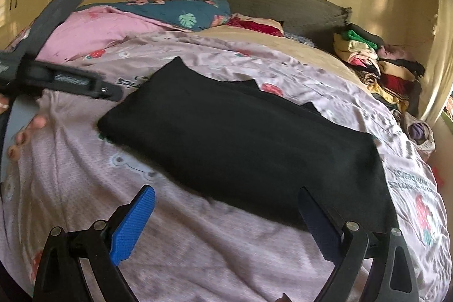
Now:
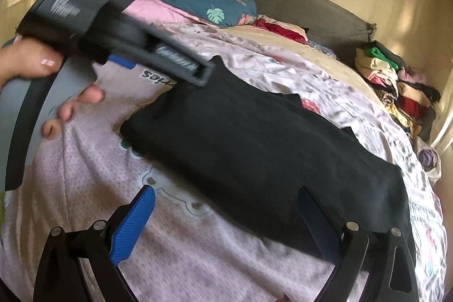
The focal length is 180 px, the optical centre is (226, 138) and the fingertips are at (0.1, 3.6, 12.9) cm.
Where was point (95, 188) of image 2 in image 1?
[84, 179]
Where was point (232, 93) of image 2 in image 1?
[188, 86]
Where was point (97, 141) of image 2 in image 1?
[81, 136]
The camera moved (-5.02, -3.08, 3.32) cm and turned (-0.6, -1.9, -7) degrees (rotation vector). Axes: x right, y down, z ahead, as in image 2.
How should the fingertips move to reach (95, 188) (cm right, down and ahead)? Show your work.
Match in image 1: (84, 179)
Lens distortion: too large to triangulate
Depth by eye ~ 12.1 cm
Right of the camera ~ -11.3 cm
Down from the camera ~ 4.4 cm
Offset = (right, down, depth) - fingertips = (-11.3, 4.4, 12.1) - (0.1, 3.6, 12.9) = (-11.4, 0.8, -0.8) cm
If I closed now, would that point be between the fingertips? no
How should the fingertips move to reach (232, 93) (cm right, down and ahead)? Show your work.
Match in image 1: (188, 86)
Lens distortion: too large to triangulate
Depth by eye ~ 25.2 cm
Right of the camera = (x - centre x) * depth / focal length = (232 - 226) * 25.2 / 180 = 0.8 cm
Down from the camera = (y - centre y) * depth / focal length = (93 - 138) * 25.2 / 180 = -6.3 cm
Offset = (right, down, depth) - fingertips = (0.8, -6.3, 25.2) - (0.1, 3.6, 12.9) = (0.7, -9.9, 12.3) cm
If I closed now, would that point be between the fingertips? no
